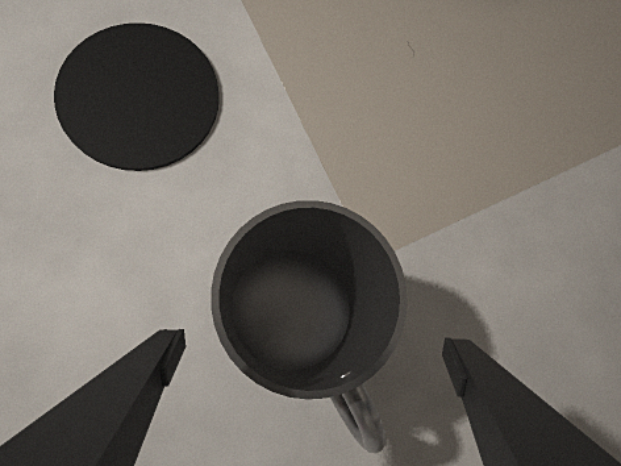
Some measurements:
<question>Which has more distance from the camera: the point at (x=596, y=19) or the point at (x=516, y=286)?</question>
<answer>the point at (x=596, y=19)</answer>
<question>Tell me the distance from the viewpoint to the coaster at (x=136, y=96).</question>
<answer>28.6 cm</answer>
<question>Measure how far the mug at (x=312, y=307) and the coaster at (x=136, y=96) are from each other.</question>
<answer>17.0 cm</answer>
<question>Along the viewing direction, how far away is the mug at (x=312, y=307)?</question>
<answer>27.1 cm</answer>
